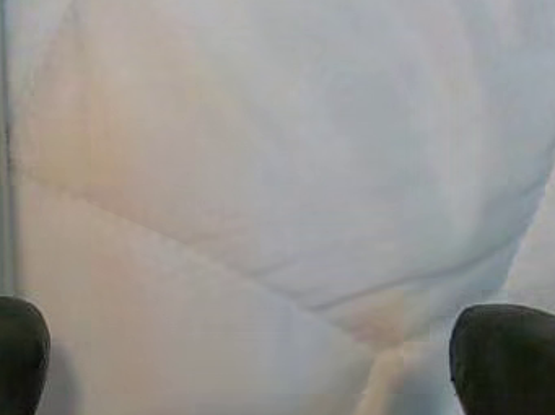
Which is farther from the spot the photo was taken from, the spot at pixel (98, 404) or the spot at pixel (541, 376)? Use a full sentence.
Answer:
Of the spot at pixel (98, 404) and the spot at pixel (541, 376), the one with the larger depth is the spot at pixel (98, 404).
Which is farther from the spot the photo was taken from, the spot at pixel (542, 132) or the spot at pixel (44, 259)? Use a full sentence.
Answer:
Of the spot at pixel (542, 132) and the spot at pixel (44, 259), the one with the larger depth is the spot at pixel (542, 132).
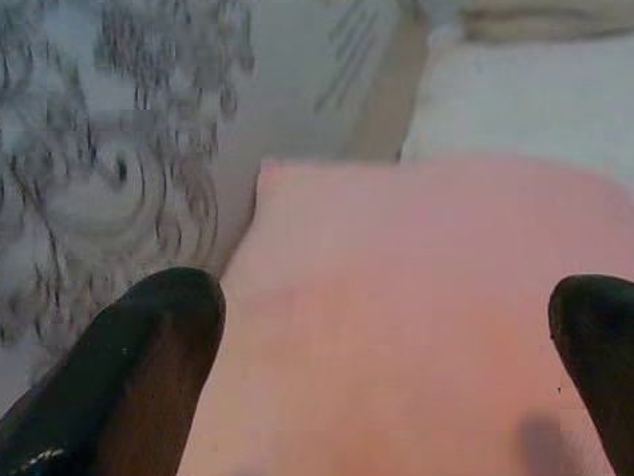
Which is farther from the spot the photo was taken from, the spot at pixel (435, 391) or the spot at pixel (549, 19)? Use a full sentence.
Answer:
Of the spot at pixel (435, 391) and the spot at pixel (549, 19), the one with the larger depth is the spot at pixel (549, 19).
Which is farther from the spot the photo was taken from, the spot at pixel (194, 8) or the spot at pixel (272, 82)? Use a full sentence.
Answer:
Of the spot at pixel (194, 8) and the spot at pixel (272, 82), the one with the larger depth is the spot at pixel (272, 82).
